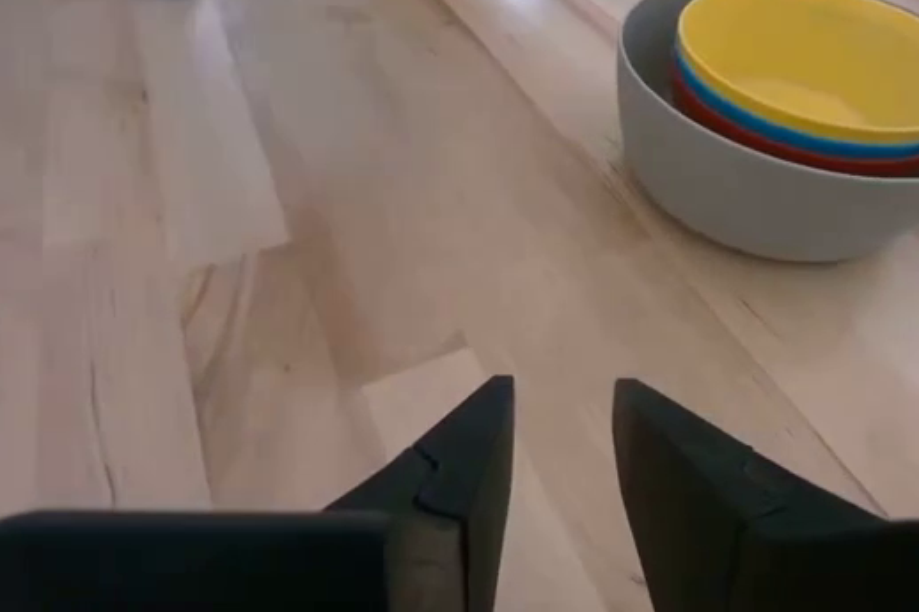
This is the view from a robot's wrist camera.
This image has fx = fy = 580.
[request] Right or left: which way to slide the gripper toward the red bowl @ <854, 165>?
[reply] right
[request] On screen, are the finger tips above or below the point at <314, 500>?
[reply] above
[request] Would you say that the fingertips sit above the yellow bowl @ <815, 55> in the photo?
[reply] no
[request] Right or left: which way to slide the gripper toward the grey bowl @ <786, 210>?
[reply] right
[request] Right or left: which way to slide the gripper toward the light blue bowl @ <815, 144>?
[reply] right
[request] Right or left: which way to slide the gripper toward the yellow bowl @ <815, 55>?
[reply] right
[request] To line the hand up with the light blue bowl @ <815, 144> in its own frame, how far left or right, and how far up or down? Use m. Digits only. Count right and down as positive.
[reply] (0.094, -0.035)
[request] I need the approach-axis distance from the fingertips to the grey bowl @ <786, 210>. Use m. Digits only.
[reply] 0.110
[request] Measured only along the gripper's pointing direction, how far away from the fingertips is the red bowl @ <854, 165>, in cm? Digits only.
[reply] 11.6
